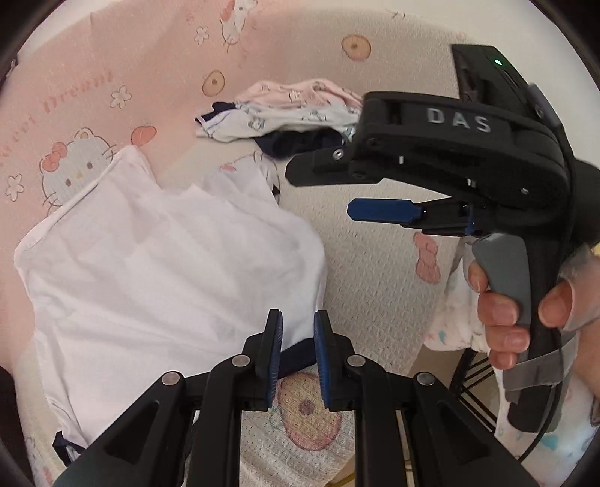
<question>Nearer to camera: point x=135, y=224, or point x=182, y=161? Tell me briefly.</question>
<answer>It looks like point x=135, y=224 is nearer.</answer>
<question>What's the z-distance of point x=269, y=76 from the camera? Tell me briefly.</question>
<answer>Estimated at 44.5 centimetres.</answer>
<question>Along the viewing direction, how far away is point x=221, y=165? Tell me briefly.</question>
<answer>Point x=221, y=165 sits about 32.9 centimetres away.</answer>
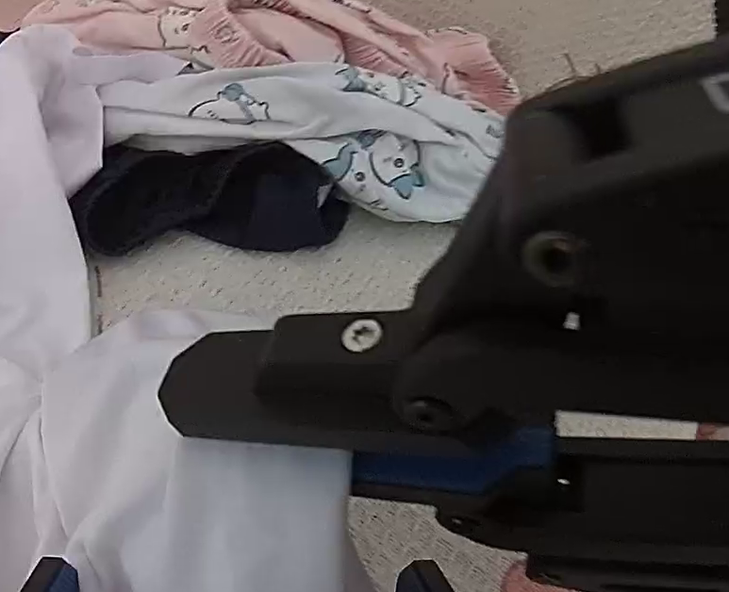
<question>Nearer to camera: point x=184, y=63, or point x=257, y=521? Tell me briefly.</question>
<answer>It looks like point x=257, y=521 is nearer.</answer>
<question>What's the z-distance of point x=342, y=410 from the camera? Tell me briefly.</question>
<answer>Estimated at 8.2 centimetres.</answer>
<question>Along the viewing direction, how far away is point x=28, y=64? Tell me briefly.</question>
<answer>Point x=28, y=64 sits about 21.6 centimetres away.</answer>
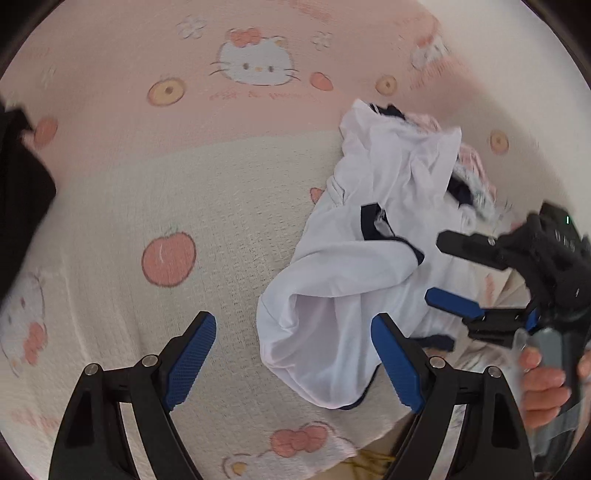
<question>Nearer to camera: point x=340, y=124, or point x=350, y=89? Tell me briefly.</question>
<answer>It looks like point x=340, y=124 is nearer.</answer>
<question>What's the z-distance of point x=242, y=200 from the camera? Tell me briefly.</question>
<answer>Estimated at 23.4 centimetres.</answer>
<question>Along the viewing direction, how far away is point x=456, y=177? Tell me briefly.</question>
<answer>Point x=456, y=177 sits about 35.6 centimetres away.</answer>
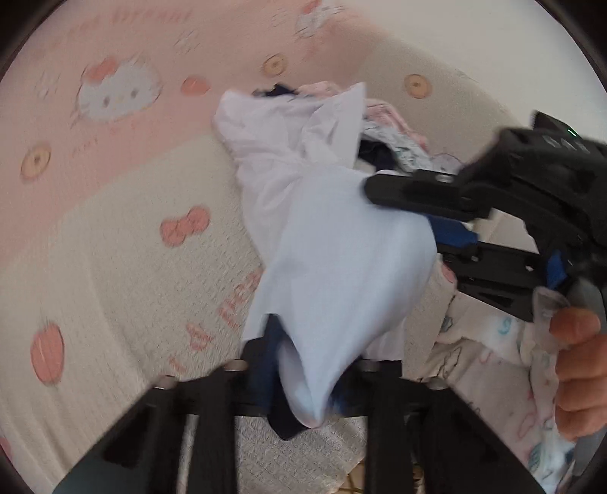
<question>Nearer to camera: point x=135, y=195, or point x=191, y=355? Tell me briefly.</question>
<answer>It looks like point x=191, y=355 is nearer.</answer>
<question>What's the z-distance of point x=337, y=124 from the camera? Tell me briefly.</question>
<answer>Estimated at 31.1 centimetres.</answer>
<question>Along the viewing direction, how far away is point x=421, y=151? Tell me briefly.</question>
<answer>Point x=421, y=151 sits about 35.0 centimetres away.</answer>
